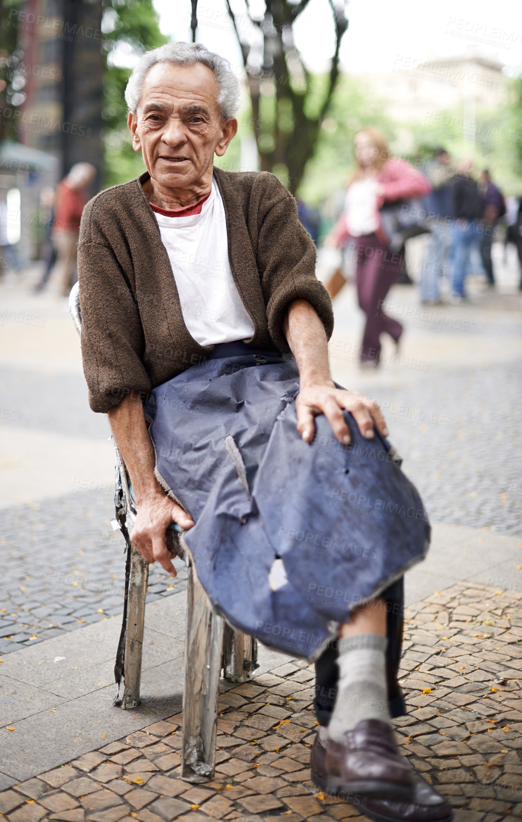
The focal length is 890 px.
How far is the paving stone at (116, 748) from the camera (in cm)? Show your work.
Endpoints: (99, 749), (130, 746)
Actual size ≈ 8.9 cm
Size in the image = √((130 - 99)² + (749 - 746)²) = 31 px
Depth = focal length × actual size / size in the image = 890 × 8.9 / 31 = 255.5 cm
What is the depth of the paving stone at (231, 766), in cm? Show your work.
Endpoints: (215, 769), (252, 765)
Actual size ≈ 10.1 cm
Size in the image = √((252 - 215)² + (769 - 765)²) = 37 px
Depth = focal length × actual size / size in the image = 890 × 10.1 / 37 = 242.9 cm
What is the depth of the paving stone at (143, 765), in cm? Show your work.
Endpoints: (125, 769), (155, 765)
Actual size ≈ 8.2 cm
Size in the image = √((155 - 125)² + (769 - 765)²) = 30 px
Depth = focal length × actual size / size in the image = 890 × 8.2 / 30 = 243.3 cm
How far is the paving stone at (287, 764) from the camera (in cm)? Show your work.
Endpoints: (270, 765), (304, 765)
Actual size ≈ 9.6 cm
Size in the image = 304 - 270 = 34 px
Depth = focal length × actual size / size in the image = 890 × 9.6 / 34 = 251.3 cm
